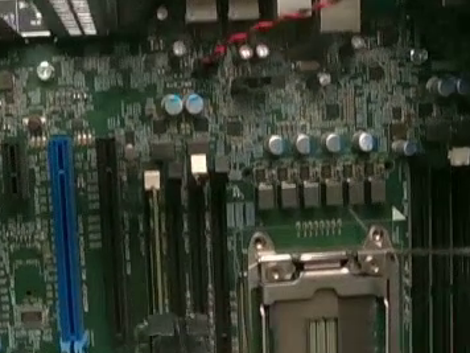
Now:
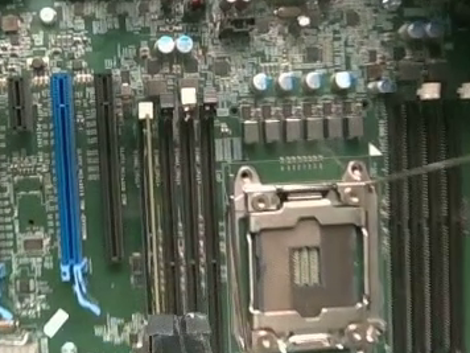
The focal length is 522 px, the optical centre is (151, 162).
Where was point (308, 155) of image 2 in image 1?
[326, 220]
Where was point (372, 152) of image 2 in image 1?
[395, 216]
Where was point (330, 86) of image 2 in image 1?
[351, 146]
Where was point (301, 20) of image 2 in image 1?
[321, 77]
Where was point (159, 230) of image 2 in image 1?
[165, 301]
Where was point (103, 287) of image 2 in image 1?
out of view
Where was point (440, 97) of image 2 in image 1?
out of view
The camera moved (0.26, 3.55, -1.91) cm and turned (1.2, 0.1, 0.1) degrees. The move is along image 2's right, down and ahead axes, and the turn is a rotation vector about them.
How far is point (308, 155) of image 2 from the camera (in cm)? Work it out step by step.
In image 1: (326, 220)
Lens distortion: small
Corrected for the turn = (326, 220) rotated by (-1.2, -0.1, -0.1) degrees = (326, 231)
Parallax in y = 231 - 155 = 76 px
Pixels from centre = 231 - 162 = 69 px
Depth = (focal length × move down - pixels from centre × move ahead) / parallax = (522 × 3.55 - 69 × (-1.91)) / 76 = (1853.1 - (-131.79)) / 76 = 1984.89 / 76 = 26.1 cm
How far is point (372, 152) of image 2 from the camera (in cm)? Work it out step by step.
In image 1: (395, 216)
Lens distortion: small
Corrected for the turn = (395, 216) rotated by (-1.2, -0.1, -0.1) degrees = (395, 227)
Parallax in y = 227 - 152 = 75 px
Pixels from centre = 227 - 162 = 65 px
Depth = (focal length × move down - pixels from centre × move ahead) / parallax = (522 × 3.55 - 65 × (-1.91)) / 75 = (1853.1 - (-124.15)) / 75 = 1977.25 / 75 = 26.4 cm
